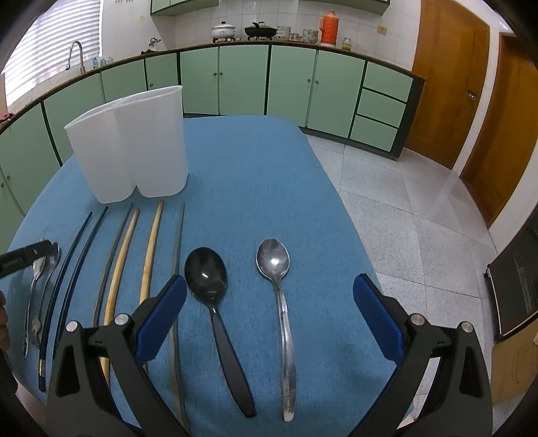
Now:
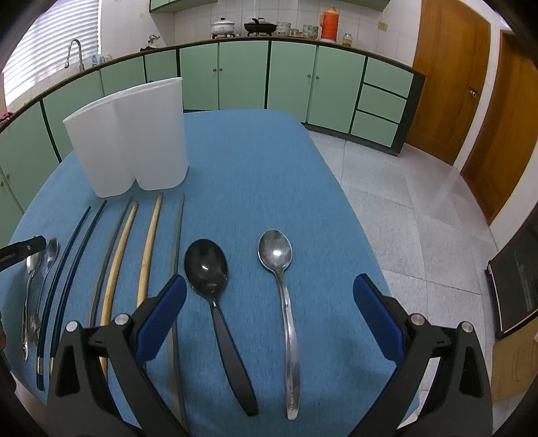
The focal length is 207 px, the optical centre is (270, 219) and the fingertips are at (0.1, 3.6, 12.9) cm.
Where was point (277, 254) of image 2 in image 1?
[275, 263]
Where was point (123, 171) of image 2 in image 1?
[124, 178]
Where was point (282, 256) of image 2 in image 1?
[279, 265]
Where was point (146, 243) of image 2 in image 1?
[148, 250]
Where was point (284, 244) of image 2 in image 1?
[281, 253]
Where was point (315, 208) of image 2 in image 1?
[311, 217]
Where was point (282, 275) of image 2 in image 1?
[280, 283]
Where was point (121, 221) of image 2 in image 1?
[122, 227]
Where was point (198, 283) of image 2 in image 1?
[198, 290]
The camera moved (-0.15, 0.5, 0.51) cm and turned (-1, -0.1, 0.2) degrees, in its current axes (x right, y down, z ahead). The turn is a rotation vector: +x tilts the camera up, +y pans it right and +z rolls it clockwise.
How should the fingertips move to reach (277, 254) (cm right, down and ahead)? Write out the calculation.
Same point in image 1: (275, 263)
Lens distortion: small
Without the rotation = (275, 263) rotated by (1, 0.1, -0.2) degrees = (275, 259)
Shift in y = 259 - 254 = 5 px, too small to triangulate
Depth by eye ≈ 16.1 cm
Right of the camera = (x - centre x) * depth / focal length = (277 - 270) * 16.1 / 207 = 0.5 cm
Down from the camera = (y - centre y) * depth / focal length = (254 - 219) * 16.1 / 207 = 2.7 cm
Offset = (right, down, depth) - fingertips = (0.5, 2.7, 16.1) - (0.1, 3.6, 12.9) = (0.4, -0.9, 3.2) cm
Would the fingertips close on that exact spot? no
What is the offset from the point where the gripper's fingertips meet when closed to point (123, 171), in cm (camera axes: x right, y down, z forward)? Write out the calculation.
Same point in image 1: (124, 178)
Lens distortion: too large to triangulate
Depth by eye ≈ 19.8 cm
Right of the camera ≈ -17.7 cm
Down from the camera ≈ -5.8 cm
Offset = (right, down, depth) - fingertips = (-17.7, -5.8, 19.8) - (0.1, 3.6, 12.9) = (-17.8, -9.4, 6.9) cm
Would the fingertips close on that exact spot? no
